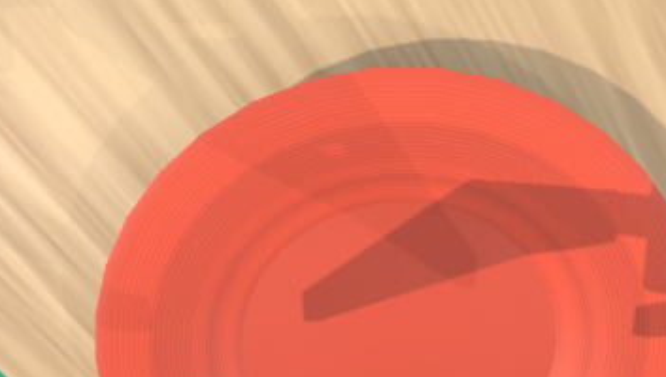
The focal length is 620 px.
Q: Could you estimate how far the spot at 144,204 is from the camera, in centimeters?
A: The camera sees the spot at 144,204 at a depth of 15.1 centimeters.
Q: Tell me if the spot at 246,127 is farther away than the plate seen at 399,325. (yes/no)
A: No
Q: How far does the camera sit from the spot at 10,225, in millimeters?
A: Seen from the camera, the spot at 10,225 lies at a depth of 173 millimeters.
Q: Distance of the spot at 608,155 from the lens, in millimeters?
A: The camera sees the spot at 608,155 at a depth of 141 millimeters.
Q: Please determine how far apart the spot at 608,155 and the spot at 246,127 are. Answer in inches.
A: The Euclidean distance from the spot at 608,155 to the spot at 246,127 measures 3.3 inches.
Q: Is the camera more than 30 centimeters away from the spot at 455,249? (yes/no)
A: No
